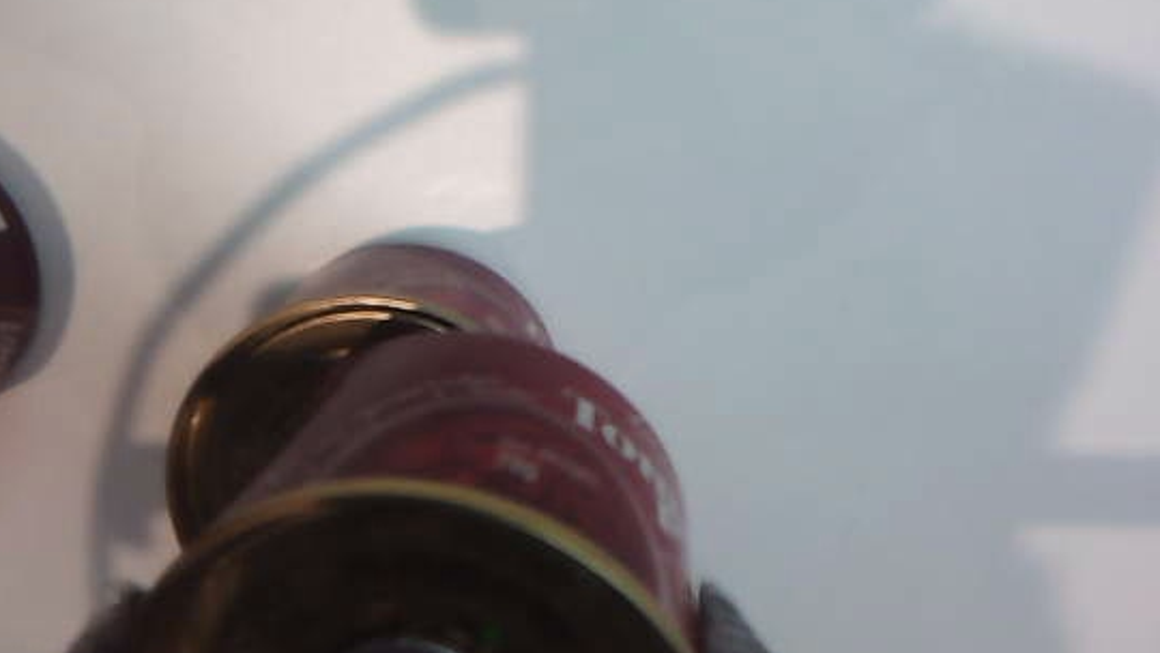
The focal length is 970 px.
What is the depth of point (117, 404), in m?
0.17
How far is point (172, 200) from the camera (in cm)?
16.5
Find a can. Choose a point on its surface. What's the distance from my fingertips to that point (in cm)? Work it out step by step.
Where the fingertips would meet: pixel (430, 602), depth ≈ 9.6 cm
Can: pixel (383, 291), depth ≈ 13.2 cm
Ahead = object depth − fingertip depth = 13.2 − 9.6 = 3.6 cm
Right of the fingertips ≈ -1.0 cm
Down from the fingertips ≈ -2.8 cm
Straight-line distance = √(ahead² + right² + down²) = √(3.6² + (-1.0)² + (-2.8)²) = 4.7 cm
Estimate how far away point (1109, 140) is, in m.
0.16
